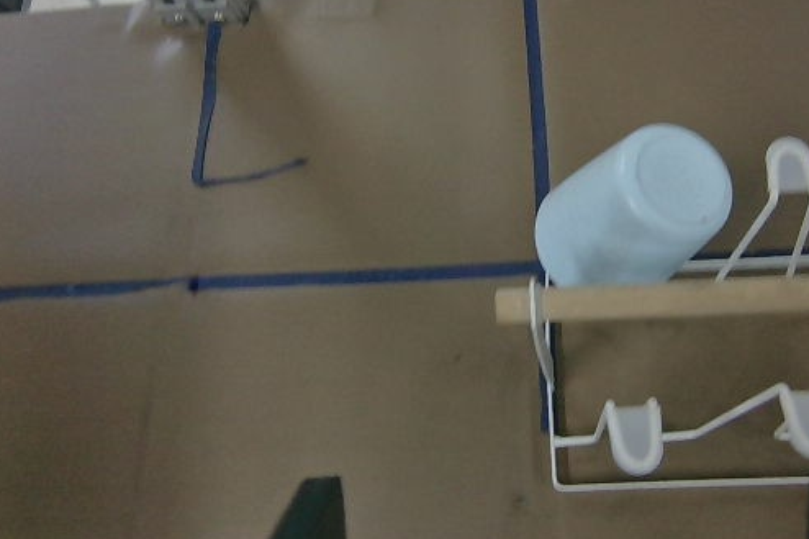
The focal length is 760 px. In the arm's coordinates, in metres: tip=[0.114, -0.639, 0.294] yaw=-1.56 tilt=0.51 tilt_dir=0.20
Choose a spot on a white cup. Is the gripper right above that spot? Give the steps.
White cup: pixel (641, 208)
Where the gripper would land: (595, 513)
Offset right in the picture: about 0.028 m
Offset up in the picture: about 0.120 m
Picture right, in the arm's axes = (cos(yaw), sin(yaw)) = (cos(-1.56), sin(-1.56)) = (0.011, -1.000)
Picture up, in the arm's axes = (-sin(yaw), cos(yaw)) = (1.000, 0.011)
Move = offset right * picture right + offset up * picture up = 0.028 * (0.011, -1.000) + 0.120 * (1.000, 0.011) = (0.120, -0.027) m
New position = tip + move = (0.114, -0.639) + (0.120, -0.027) = (0.234, -0.666) m
Length of the move = sqrt(0.120^2 + (-0.027)^2) = 0.123 m
Lined up (within 0.02 m)? 0.123 >= 0.02, so no
